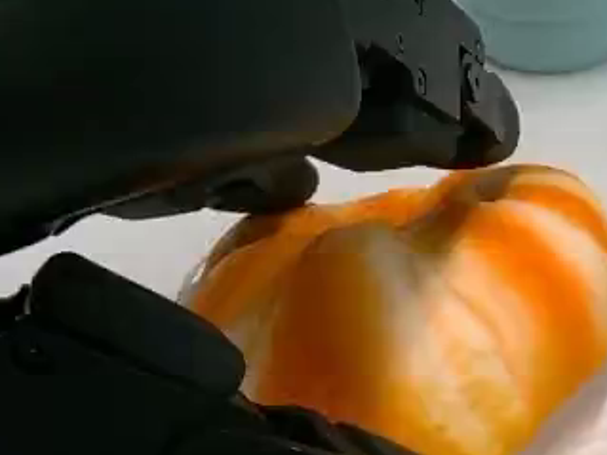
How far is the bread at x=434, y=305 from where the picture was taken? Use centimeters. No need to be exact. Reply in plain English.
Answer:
From the viewpoint of this photo, the bread at x=434, y=305 is 14 cm away.
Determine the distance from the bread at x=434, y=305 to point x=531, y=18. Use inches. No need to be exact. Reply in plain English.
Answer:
The distance from the bread at x=434, y=305 to point x=531, y=18 is 6 in.
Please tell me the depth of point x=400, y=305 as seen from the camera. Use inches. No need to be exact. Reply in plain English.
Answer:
Point x=400, y=305 has a depth from the camera of 5 in.
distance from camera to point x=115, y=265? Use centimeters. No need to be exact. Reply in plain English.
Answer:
The depth of point x=115, y=265 is 23 cm.
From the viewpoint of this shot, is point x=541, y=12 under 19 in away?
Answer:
yes
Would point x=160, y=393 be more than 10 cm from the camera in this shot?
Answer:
no
